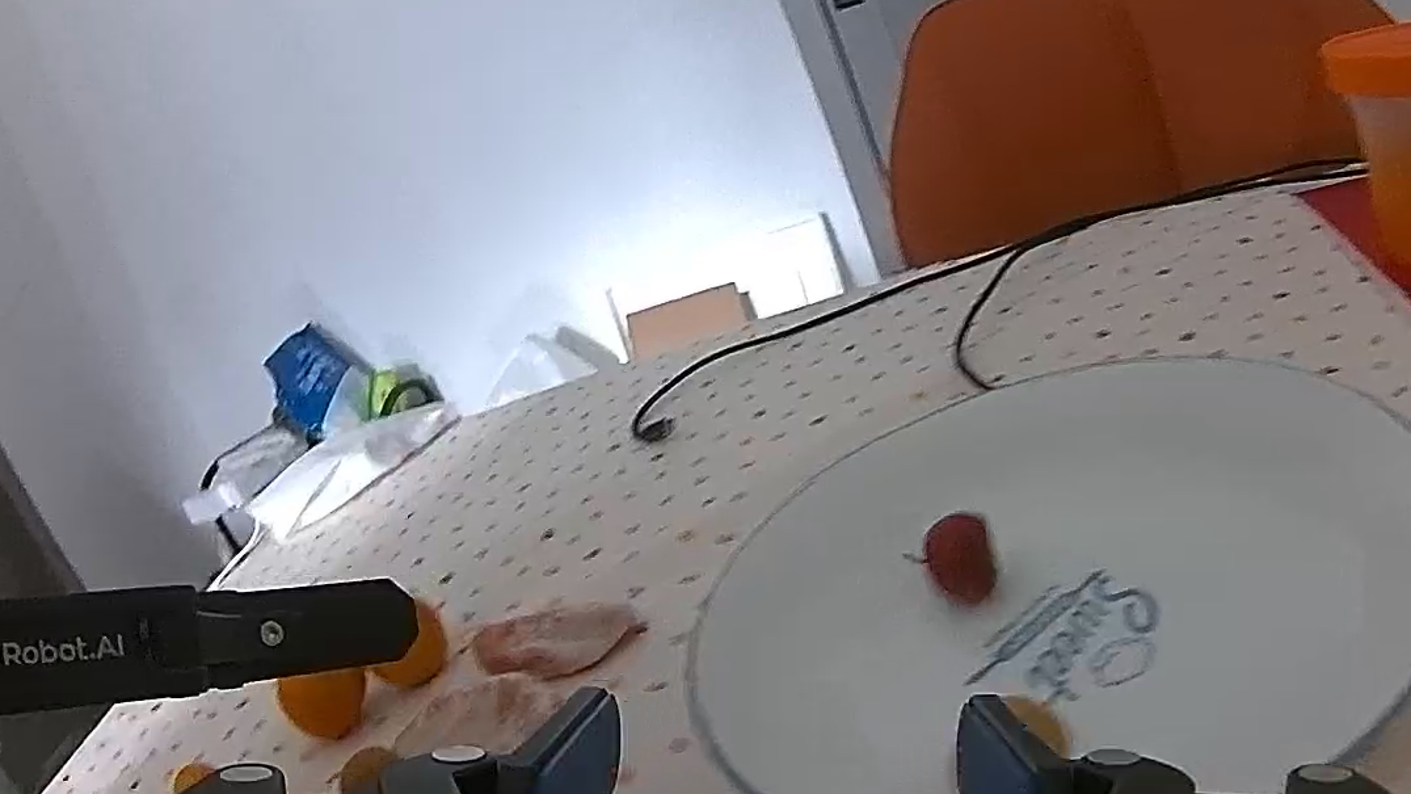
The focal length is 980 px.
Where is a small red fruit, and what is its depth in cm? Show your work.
Position in the image: (955, 549)
Opposite edges: (948, 516), (970, 604)
Apparent size = sqrt((970 - 948)^2 + (604 - 516)^2) = 91 px
Physical size: about 2.8 cm
Distance = focal length * physical size / apparent size = 980 * 2.8 / 91 = 30.2 cm
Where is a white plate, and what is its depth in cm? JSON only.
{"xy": [1232, 554], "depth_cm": 25.9}
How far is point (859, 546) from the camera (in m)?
0.311
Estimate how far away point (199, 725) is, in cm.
41.9
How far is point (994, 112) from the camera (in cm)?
74.0
